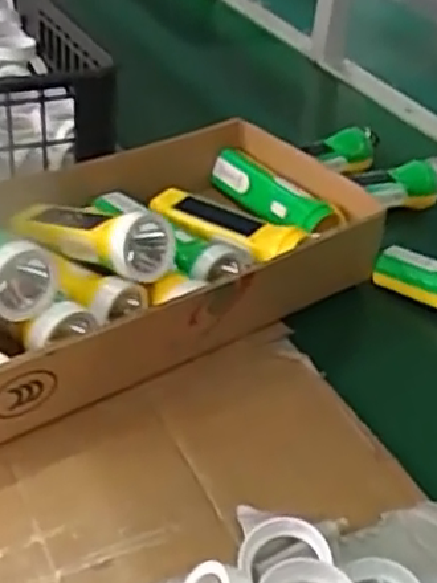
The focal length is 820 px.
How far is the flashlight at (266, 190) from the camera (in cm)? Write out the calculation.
Opposite edges: (217, 156), (331, 226)
True span ~ 13.1 cm
Apparent span = sqrt((331 - 217)**2 + (226 - 156)**2) = 134 px
Depth = focal length * true span / apparent span = 820 * 13.1 / 134 = 80.2 cm
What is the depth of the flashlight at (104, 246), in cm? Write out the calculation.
Opposite edges: (12, 228), (175, 241)
True span ~ 13.3 cm
Apparent span = sqrt((175 - 12)**2 + (241 - 228)**2) = 164 px
Depth = focal length * true span / apparent span = 820 * 13.3 / 164 = 66.5 cm
